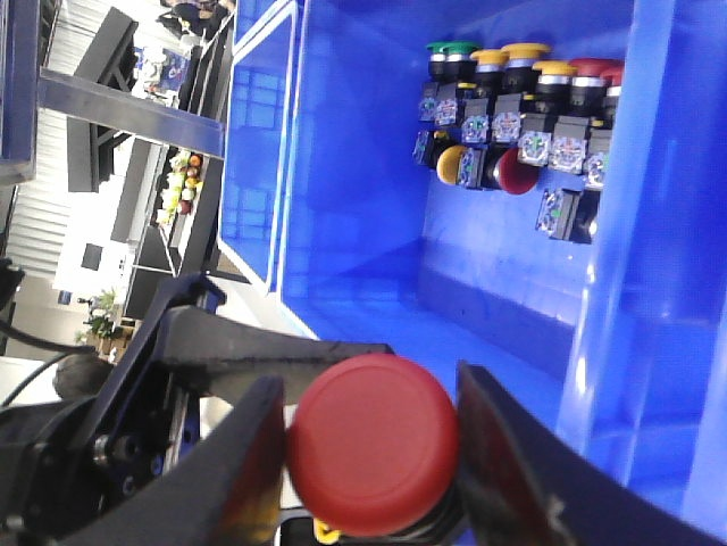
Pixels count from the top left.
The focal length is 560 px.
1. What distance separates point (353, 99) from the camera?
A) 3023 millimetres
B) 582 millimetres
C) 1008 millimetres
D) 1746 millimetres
B
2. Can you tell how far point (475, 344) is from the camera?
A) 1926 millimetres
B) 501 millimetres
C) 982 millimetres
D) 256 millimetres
B
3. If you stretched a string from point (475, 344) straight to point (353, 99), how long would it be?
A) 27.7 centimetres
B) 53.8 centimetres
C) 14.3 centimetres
A
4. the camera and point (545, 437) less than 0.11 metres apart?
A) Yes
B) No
A
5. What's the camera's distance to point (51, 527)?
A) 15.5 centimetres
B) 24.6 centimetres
A
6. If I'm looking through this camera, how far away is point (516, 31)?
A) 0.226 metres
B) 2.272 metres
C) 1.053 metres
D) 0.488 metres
D
